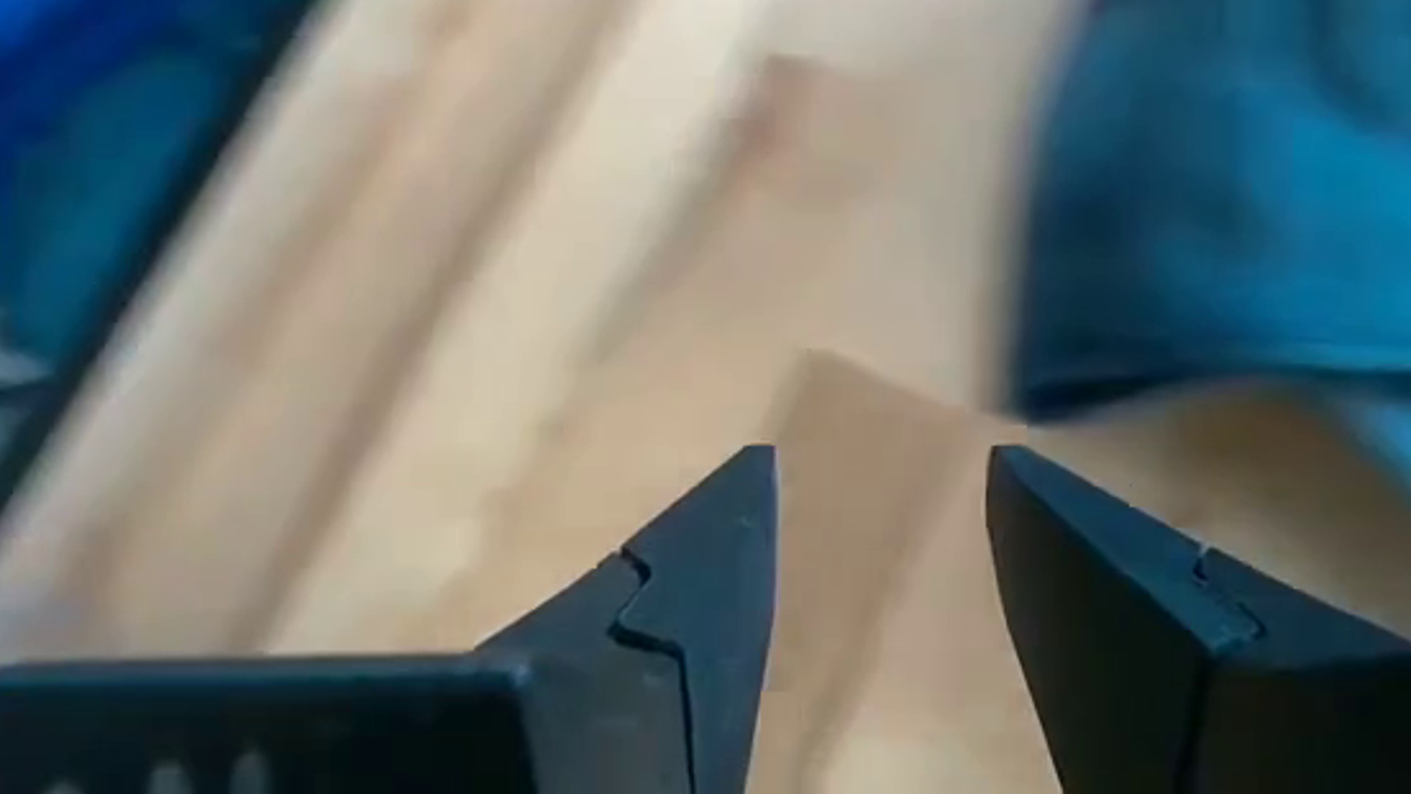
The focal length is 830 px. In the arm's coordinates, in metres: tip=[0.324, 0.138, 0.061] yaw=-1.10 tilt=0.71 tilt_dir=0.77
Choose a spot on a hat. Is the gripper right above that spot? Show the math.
Hat: pixel (1338, 154)
Where the gripper would land: (945, 523)
Error right in the image ~ 0.078 m
Error up in the image ~ 0.066 m
Image right, in the arm's axes = (cos(yaw), sin(yaw)) = (cos(-1.10), sin(-1.10)) = (0.454, -0.891)
Image up, in the arm's axes = (-sin(yaw), cos(yaw)) = (0.891, 0.454)
Move = error right * image right + error up * image up = 0.078 * (0.454, -0.891) + 0.066 * (0.891, 0.454) = (0.094, -0.040) m
Target = tip + move = (0.324, 0.138) + (0.094, -0.040) = (0.418, 0.098) m
Distance to move = sqrt(0.094**2 + (-0.040)**2) = 0.102 m
Lined up (within 0.02 m)? 0.102 >= 0.02, so no
